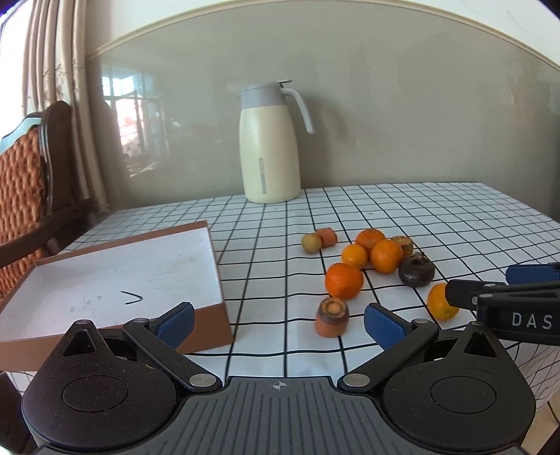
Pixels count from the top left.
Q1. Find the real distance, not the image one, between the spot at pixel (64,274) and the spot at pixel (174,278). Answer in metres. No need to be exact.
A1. 0.22 meters

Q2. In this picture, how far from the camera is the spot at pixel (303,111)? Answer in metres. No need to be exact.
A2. 0.52 meters

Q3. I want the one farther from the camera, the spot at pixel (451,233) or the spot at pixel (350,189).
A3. the spot at pixel (350,189)

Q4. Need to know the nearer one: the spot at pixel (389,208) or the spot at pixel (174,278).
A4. the spot at pixel (174,278)

